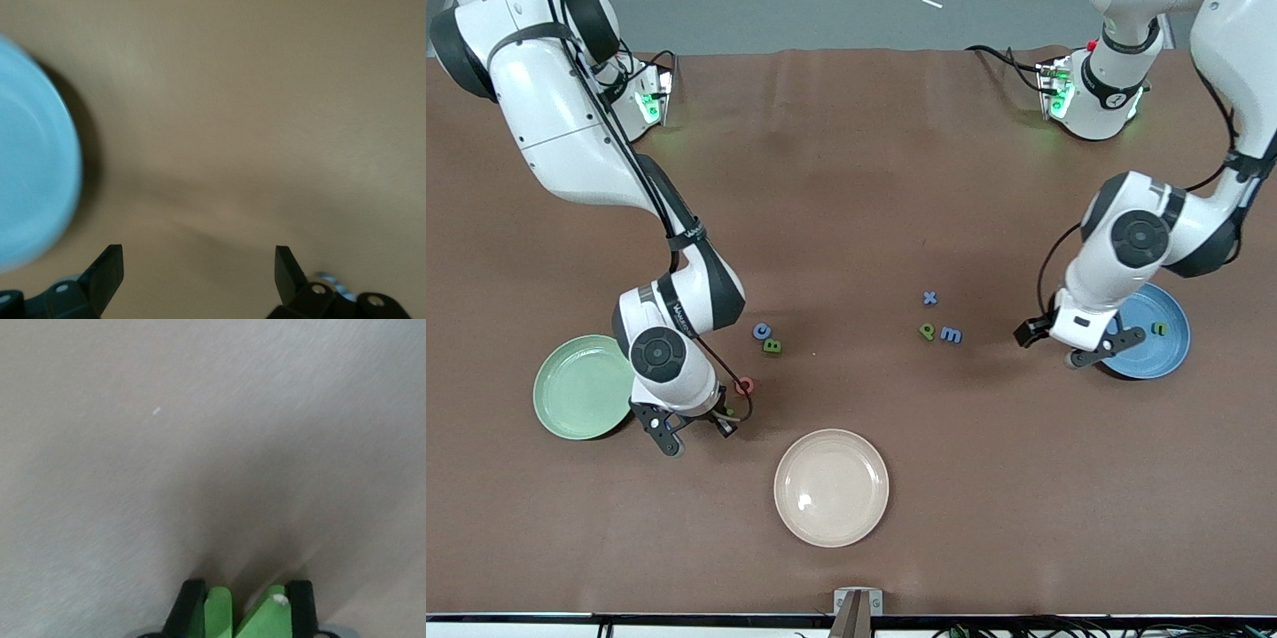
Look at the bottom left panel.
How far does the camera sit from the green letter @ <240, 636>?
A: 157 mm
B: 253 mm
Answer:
A: 157 mm
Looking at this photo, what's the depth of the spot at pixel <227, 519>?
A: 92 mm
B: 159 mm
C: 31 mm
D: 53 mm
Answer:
B: 159 mm
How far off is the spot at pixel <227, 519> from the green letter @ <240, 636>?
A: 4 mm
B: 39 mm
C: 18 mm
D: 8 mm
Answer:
B: 39 mm
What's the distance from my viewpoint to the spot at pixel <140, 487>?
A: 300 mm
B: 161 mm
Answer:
B: 161 mm
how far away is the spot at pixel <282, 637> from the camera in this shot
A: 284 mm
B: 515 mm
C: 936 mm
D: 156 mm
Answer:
D: 156 mm
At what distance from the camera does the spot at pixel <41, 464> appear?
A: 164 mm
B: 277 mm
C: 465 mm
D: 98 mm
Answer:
A: 164 mm
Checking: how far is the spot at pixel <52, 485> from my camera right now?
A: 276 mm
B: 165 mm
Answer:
B: 165 mm
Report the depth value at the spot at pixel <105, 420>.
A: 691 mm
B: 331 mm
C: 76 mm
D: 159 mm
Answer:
D: 159 mm
